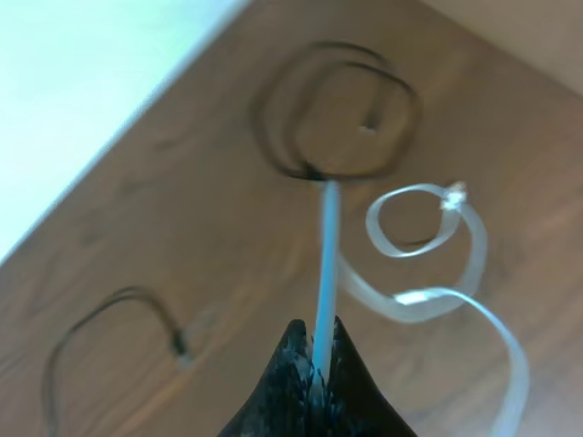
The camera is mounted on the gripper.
I want to know how far the spot at 390,244 is from the camera. -> 456mm.
What's the distance from my viewpoint to the spot at 519,32? -> 434mm.
Need to know the nearer one: the spot at 337,402 or the spot at 236,80. -> The spot at 337,402.
What's the distance to the spot at 409,257 from the camera position? -> 446mm.
What's the range from the camera to the spot at 129,374? -> 515mm.
From the camera, how far is the spot at 51,154? -> 547mm.
